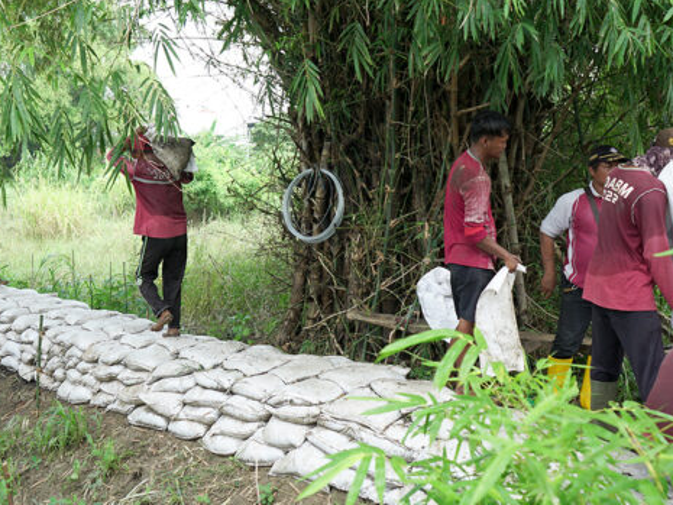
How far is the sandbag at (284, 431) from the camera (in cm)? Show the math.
Endpoints: (262, 429), (304, 440)
True span: about 20.6 cm
Span in pixels = sqrt((304 - 262)^2 + (440 - 429)^2) = 43 px
Focal length: about 650 px
Distance = focal length * true span / span in pixels = 650 * 20.6 / 43 = 311.4 cm
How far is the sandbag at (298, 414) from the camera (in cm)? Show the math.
Endpoints: (269, 412), (320, 413)
True span: about 24.2 cm
Span in pixels = sqrt((320 - 269)^2 + (413 - 412)^2) = 51 px
Distance = focal length * true span / span in pixels = 650 * 24.2 / 51 = 308.4 cm
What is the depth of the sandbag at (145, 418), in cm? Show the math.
Endpoints: (127, 415), (168, 423)
True span: about 23.1 cm
Span in pixels = sqrt((168 - 127)^2 + (423 - 415)^2) = 42 px
Distance = focal length * true span / span in pixels = 650 * 23.1 / 42 = 357.5 cm
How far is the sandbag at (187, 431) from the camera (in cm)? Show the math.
Endpoints: (167, 426), (205, 433)
True span: about 20.1 cm
Span in pixels = sqrt((205 - 167)^2 + (433 - 426)^2) = 39 px
Distance = focal length * true span / span in pixels = 650 * 20.1 / 39 = 335.0 cm
